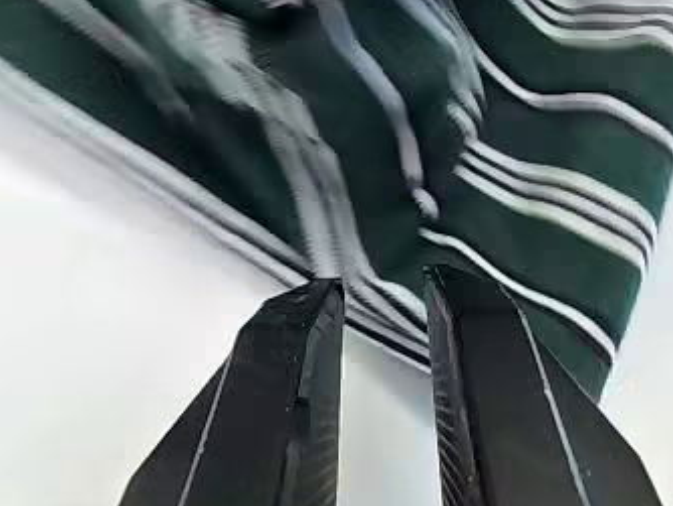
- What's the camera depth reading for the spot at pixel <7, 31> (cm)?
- 11.4 centimeters.
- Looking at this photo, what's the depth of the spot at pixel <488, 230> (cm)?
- 12.2 centimeters.
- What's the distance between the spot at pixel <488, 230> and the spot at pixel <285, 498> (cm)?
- 7.9 centimeters.
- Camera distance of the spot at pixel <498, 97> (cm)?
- 13.3 centimeters.
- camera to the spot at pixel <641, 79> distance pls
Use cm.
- 13.1 centimeters.
